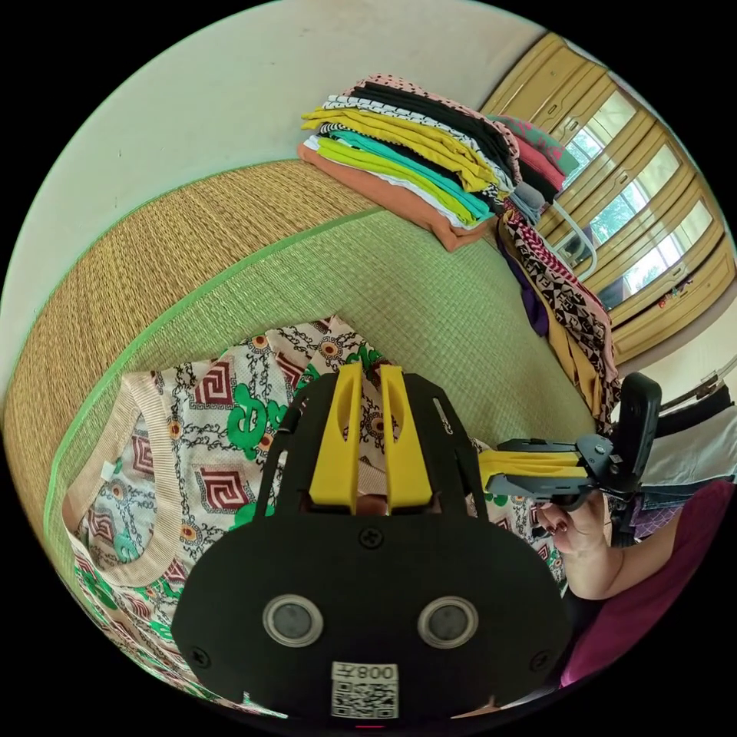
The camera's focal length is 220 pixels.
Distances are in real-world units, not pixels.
### Please determine how far apart the spot at pixel column 389, row 259 and the spot at pixel column 225, row 266 are. Reply in plain English.
My estimate is 27.5 cm.

### Please determine how far apart the spot at pixel column 528, row 338 and the spot at pixel column 493, row 270 are. Reply in plain English.
My estimate is 21.1 cm.

### Please determine how far apart the spot at pixel column 398, row 254 and the spot at pixel column 238, row 234 are. Reply in plain English.
My estimate is 28.8 cm.

### Depth reading at the spot at pixel column 398, row 254? Reply in plain English.
The spot at pixel column 398, row 254 sits about 37.2 cm away.

### Guess how far the spot at pixel column 389, row 259 is from the lens. Reply in plain English.
Somewhere near 35.9 cm.

### The spot at pixel column 528, row 338: less than 100 cm from camera? True or false?
True.

